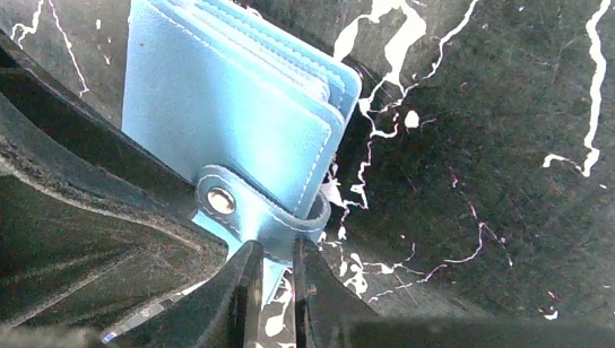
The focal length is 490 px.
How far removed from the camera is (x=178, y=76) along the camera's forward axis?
140 millimetres

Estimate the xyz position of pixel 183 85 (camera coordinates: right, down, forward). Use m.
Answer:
(-0.036, -0.025, 0.141)

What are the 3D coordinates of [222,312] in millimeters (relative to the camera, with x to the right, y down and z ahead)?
(-15, 25, 87)

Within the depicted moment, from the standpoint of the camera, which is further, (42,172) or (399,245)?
(399,245)

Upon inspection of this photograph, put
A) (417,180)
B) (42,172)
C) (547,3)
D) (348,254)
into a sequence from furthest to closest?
1. (348,254)
2. (417,180)
3. (547,3)
4. (42,172)

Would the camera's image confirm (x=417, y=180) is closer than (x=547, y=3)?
No

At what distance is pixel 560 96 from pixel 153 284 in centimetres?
11.1

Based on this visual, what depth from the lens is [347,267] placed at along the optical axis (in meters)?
0.17

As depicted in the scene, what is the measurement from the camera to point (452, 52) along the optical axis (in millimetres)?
119

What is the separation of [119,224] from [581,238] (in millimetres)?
111

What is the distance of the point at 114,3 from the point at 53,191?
0.11m

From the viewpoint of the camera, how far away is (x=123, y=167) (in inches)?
5.44

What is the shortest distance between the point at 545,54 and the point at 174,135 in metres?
0.10

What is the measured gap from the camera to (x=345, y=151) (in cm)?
14.6

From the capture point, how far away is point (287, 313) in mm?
192

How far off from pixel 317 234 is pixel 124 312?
2.26 inches

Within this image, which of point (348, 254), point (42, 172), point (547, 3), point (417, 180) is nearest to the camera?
point (42, 172)

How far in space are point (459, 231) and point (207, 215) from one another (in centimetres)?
7.7

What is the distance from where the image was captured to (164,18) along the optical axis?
0.13 metres

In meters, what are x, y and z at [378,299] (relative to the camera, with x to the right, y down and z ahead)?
(0.024, 0.042, 0.164)

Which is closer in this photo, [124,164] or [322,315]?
[322,315]

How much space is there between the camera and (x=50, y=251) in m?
0.10

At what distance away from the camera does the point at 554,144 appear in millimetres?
115
